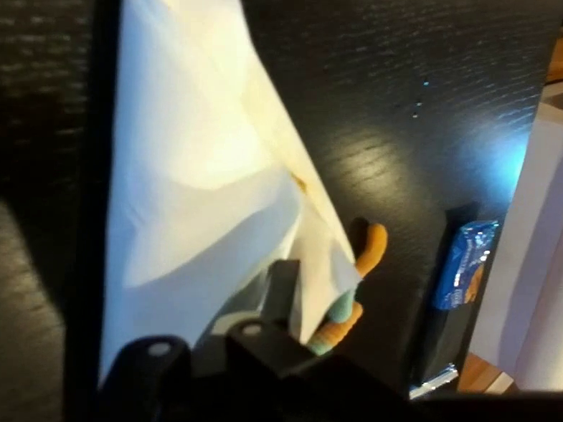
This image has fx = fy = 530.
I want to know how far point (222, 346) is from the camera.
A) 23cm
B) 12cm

B

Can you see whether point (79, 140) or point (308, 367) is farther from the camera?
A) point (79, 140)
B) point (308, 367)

A

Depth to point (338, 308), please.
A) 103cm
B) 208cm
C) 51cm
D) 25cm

D

